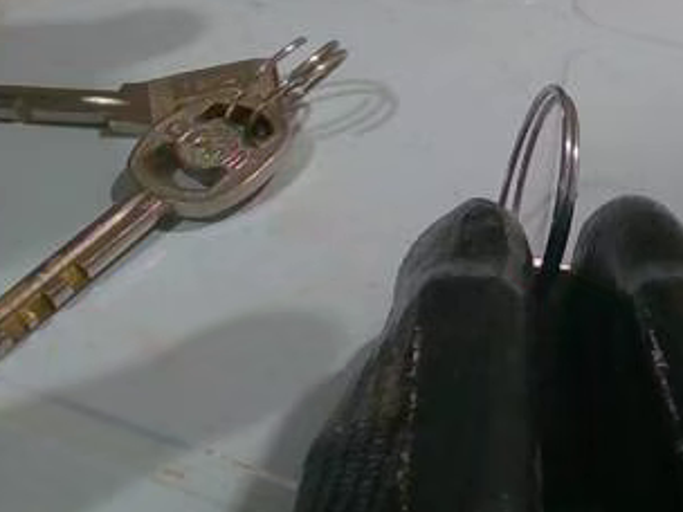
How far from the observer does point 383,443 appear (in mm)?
64

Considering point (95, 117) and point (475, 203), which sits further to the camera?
point (95, 117)

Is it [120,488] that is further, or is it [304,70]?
[304,70]

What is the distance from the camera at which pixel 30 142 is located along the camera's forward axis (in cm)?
15.8

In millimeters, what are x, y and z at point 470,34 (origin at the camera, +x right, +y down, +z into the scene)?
(25, -44, 175)

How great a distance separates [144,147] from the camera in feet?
0.484

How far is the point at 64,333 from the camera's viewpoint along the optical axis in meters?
0.129

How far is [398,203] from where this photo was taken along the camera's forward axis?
0.143 meters

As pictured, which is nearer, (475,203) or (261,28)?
(475,203)

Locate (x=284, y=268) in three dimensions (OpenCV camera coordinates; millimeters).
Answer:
(-8, 1, 135)

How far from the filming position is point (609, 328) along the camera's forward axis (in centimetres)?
7.7

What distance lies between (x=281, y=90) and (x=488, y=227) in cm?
7.6

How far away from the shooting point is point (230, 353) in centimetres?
12.6

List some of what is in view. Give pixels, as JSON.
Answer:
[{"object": "separate metal ring", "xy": [544, 162]}]

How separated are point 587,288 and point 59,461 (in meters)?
0.068

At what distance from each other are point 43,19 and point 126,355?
0.090 meters

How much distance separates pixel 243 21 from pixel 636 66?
0.078 metres

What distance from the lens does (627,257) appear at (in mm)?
79
